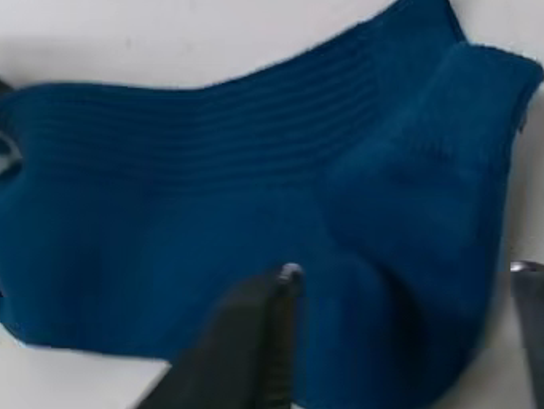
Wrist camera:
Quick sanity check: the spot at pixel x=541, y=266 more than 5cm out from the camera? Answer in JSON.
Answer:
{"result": true}
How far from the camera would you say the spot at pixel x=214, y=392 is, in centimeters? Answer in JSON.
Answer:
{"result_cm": 6.7}
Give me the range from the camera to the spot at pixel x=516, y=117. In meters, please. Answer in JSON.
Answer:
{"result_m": 0.108}
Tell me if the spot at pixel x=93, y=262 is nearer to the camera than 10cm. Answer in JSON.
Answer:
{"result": false}
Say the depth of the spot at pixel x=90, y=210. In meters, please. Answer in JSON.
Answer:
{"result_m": 0.185}
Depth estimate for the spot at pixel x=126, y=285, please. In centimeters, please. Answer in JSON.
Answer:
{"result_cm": 17.5}
